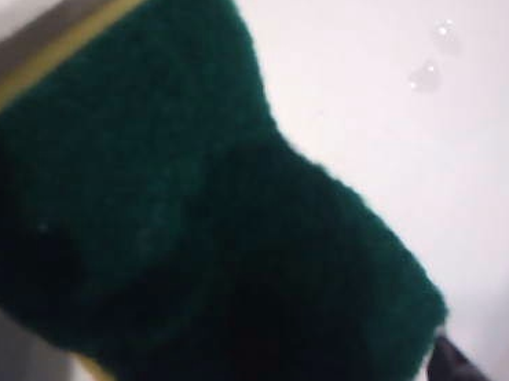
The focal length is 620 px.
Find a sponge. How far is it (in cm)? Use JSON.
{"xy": [120, 193], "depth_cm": 10.8}
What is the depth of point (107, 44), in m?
0.108
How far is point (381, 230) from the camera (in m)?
0.140
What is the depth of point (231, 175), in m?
0.122
